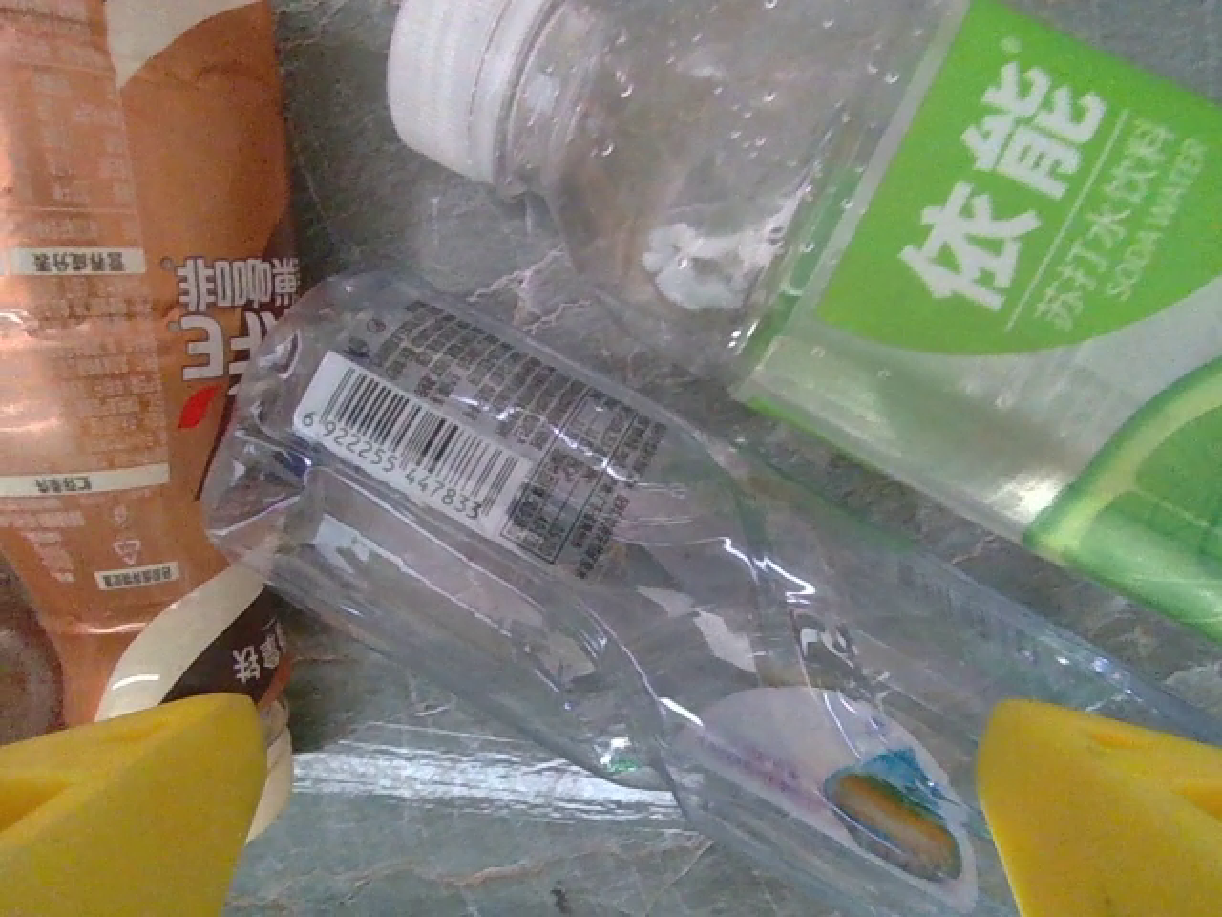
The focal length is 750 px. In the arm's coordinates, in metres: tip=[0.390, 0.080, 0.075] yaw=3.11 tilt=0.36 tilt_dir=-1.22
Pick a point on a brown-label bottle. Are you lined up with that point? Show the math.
Brown-label bottle: pixel (132, 344)
Where the gripper would land: (628, 708)
Error right in the picture ≈ -0.069 m
Error up in the picture ≈ 0.048 m
Picture right, in the arm's axes = (cos(yaw), sin(yaw)) = (cos(3.11), sin(3.11)) = (-1.000, 0.032)
Picture up, in the arm's axes = (-sin(yaw), cos(yaw)) = (-0.032, -1.000)
Move = error right * picture right + error up * picture up = -0.069 * (-1.000, 0.032) + 0.048 * (-0.032, -1.000) = (0.067, -0.050) m
Goal = tip + move = (0.390, 0.080) + (0.067, -0.050) = (0.457, 0.030) m
Length of the move = sqrt(0.067^2 + (-0.050)^2) = 0.084 m
Lined up (within 0.02 m)? 0.084 >= 0.02, so no
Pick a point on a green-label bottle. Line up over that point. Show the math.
Green-label bottle: pixel (1032, 247)
Where the gripper would land: (628, 708)
Error right in the picture ≈ 0.045 m
Error up in the picture ≈ 0.058 m
Picture right, in the arm's axes = (cos(yaw), sin(yaw)) = (cos(3.11), sin(3.11)) = (-1.000, 0.032)
Picture up, in the arm's axes = (-sin(yaw), cos(yaw)) = (-0.032, -1.000)
Move = error right * picture right + error up * picture up = 0.045 * (-1.000, 0.032) + 0.058 * (-0.032, -1.000) = (-0.047, -0.057) m
Goal = tip + move = (0.390, 0.080) + (-0.047, -0.057) = (0.343, 0.023) m
Length of the move = sqrt((-0.047)^2 + (-0.057)^2) = 0.074 m
Lined up to begin with (within 0.02 m)? 0.074 >= 0.02, so no
